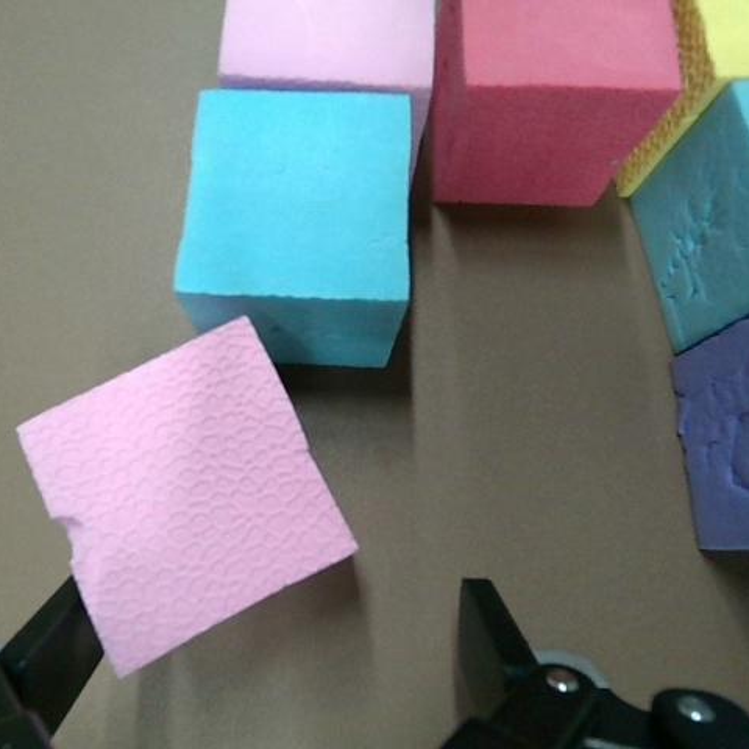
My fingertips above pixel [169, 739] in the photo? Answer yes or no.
Yes
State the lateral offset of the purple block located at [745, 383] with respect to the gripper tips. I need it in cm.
right 12.7
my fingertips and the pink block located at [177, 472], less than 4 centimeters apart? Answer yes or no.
No
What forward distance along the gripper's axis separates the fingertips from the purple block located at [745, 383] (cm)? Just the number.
0.7
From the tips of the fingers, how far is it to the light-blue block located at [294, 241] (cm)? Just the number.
9.8
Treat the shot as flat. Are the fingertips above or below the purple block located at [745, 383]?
Below
